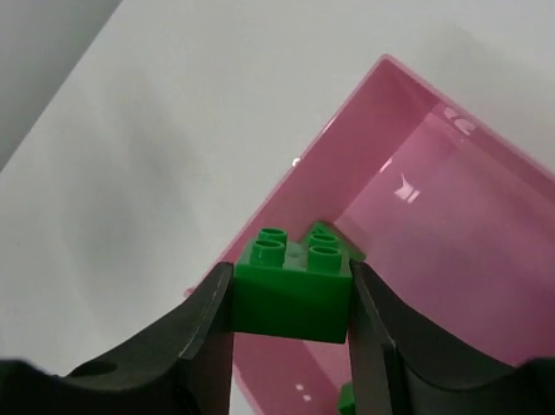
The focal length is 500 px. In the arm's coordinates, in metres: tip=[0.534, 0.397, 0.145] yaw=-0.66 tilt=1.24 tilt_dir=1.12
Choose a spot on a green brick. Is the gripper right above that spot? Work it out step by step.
Green brick: pixel (296, 292)
Where the gripper would land: (292, 272)
Error right in the image ≈ 0.012 m
Error up in the image ≈ -0.009 m
Image right, in the arm's axes = (cos(yaw), sin(yaw)) = (cos(-0.66), sin(-0.66)) = (0.790, -0.613)
Image up, in the arm's axes = (-sin(yaw), cos(yaw)) = (0.613, 0.790)
Move = error right × image right + error up × image up = 0.012 × (0.790, -0.613) + (-0.009) × (0.613, 0.790) = (0.004, -0.014) m
Target = tip + move = (0.534, 0.397) + (0.004, -0.014) = (0.538, 0.383) m
Length of the move = √(0.004² + (-0.014)²) = 0.015 m
Lined up (within 0.02 m)? 0.015 < 0.02, so yes
